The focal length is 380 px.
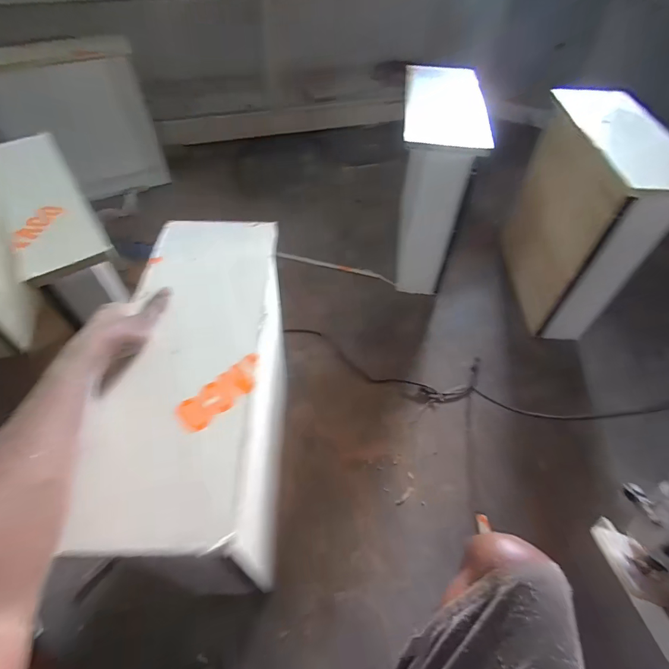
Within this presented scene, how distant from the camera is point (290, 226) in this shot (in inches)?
49.74

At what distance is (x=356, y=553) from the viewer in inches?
29.16

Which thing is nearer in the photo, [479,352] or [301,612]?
[301,612]

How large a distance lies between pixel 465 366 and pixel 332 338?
0.370 metres

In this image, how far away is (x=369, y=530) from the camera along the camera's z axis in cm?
77.0

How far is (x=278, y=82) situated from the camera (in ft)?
7.045

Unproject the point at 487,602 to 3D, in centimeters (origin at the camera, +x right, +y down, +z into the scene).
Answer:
(15.2, 26.7, 37.8)

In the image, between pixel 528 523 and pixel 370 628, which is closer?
pixel 370 628

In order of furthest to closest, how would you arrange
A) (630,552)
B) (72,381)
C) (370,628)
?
(370,628), (630,552), (72,381)

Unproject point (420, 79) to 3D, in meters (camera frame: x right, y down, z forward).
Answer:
(0.231, -0.680, 1.013)

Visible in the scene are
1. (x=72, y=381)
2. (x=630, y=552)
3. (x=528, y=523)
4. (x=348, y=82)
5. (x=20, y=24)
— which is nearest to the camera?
(x=72, y=381)

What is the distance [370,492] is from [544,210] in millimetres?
832

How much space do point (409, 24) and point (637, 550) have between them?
2.386 meters

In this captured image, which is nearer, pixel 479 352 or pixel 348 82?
pixel 479 352

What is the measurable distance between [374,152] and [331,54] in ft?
2.367

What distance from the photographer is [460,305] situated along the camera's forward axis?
1.053m

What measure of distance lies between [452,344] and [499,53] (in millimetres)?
1643

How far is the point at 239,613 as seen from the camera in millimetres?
668

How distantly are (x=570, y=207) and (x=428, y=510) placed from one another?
76.6cm

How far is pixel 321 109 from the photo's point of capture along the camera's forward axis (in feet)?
7.565

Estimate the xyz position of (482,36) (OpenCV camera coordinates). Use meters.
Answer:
(0.709, -1.431, 1.823)

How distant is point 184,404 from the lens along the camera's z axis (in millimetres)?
417

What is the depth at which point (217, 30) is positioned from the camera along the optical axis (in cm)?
210.8
